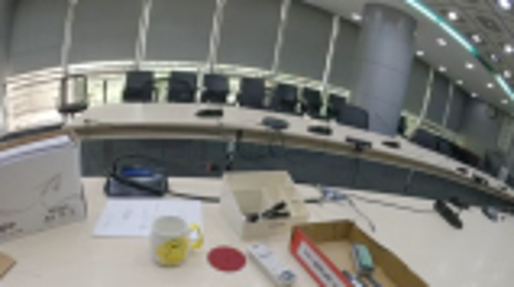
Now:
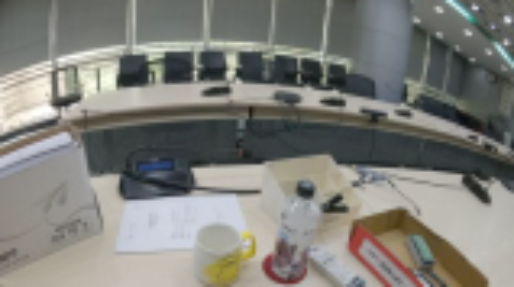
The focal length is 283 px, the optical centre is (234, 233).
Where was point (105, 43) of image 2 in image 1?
[115, 56]
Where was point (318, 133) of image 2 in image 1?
[304, 160]
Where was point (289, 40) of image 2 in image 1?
[293, 68]
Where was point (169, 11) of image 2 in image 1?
[179, 30]
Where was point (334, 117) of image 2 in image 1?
[318, 144]
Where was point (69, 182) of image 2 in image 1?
[63, 173]
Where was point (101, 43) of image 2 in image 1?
[112, 56]
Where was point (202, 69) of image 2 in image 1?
[205, 91]
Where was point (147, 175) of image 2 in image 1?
[129, 179]
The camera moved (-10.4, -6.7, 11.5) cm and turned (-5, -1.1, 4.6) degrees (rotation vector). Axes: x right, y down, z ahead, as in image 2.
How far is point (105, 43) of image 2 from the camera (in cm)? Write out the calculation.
In image 1: (115, 56)
Lens distortion: too large to triangulate
Depth ≈ 361.8 cm
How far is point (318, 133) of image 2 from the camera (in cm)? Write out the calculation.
In image 1: (304, 160)
Lens distortion: too large to triangulate
Depth ≈ 229.7 cm
